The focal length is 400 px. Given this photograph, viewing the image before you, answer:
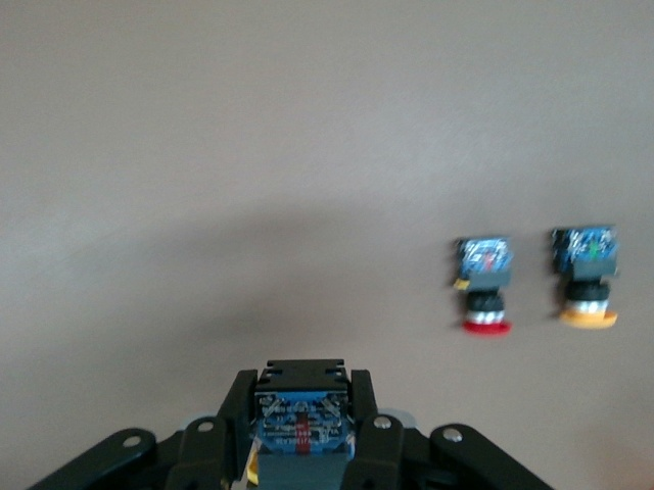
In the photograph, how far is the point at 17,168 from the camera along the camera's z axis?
328mm

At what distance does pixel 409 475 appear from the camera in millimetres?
105

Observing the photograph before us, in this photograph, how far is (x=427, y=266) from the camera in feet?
1.080

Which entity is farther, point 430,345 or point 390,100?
point 430,345

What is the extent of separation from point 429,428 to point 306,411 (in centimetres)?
25.1

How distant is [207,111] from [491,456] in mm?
307

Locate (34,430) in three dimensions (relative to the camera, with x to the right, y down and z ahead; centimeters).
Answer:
(-26.9, 16.8, 35.8)

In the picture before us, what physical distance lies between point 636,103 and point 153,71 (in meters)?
0.384

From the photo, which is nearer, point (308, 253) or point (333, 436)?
point (333, 436)

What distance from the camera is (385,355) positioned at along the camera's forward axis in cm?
34.0

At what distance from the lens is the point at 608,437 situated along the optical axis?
1.132 feet

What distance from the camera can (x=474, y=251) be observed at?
0.983ft

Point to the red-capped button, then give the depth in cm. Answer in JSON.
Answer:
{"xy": [485, 283], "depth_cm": 30.1}

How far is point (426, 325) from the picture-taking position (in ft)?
1.101

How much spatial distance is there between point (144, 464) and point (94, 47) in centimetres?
33.4

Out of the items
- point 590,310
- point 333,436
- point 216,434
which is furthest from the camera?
point 590,310

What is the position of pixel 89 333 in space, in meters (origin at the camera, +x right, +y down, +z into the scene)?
(-0.211, 0.076, 0.345)

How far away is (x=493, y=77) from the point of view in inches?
12.15
